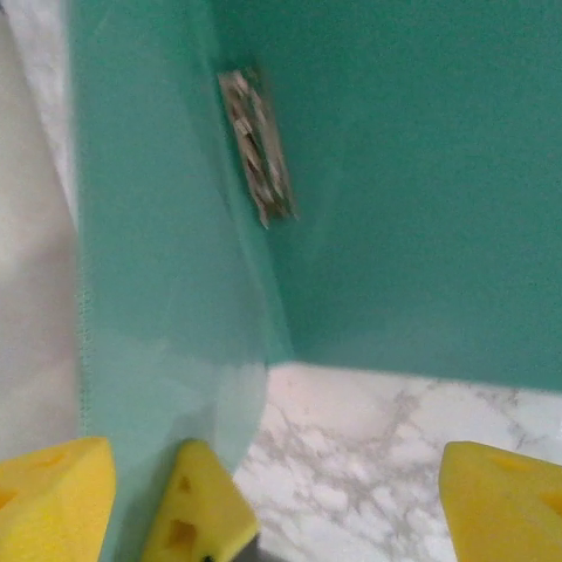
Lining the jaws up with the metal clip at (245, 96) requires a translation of 2.1 centimetres to the left and 6.0 centimetres up.
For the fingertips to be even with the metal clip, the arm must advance 22.9 centimetres.
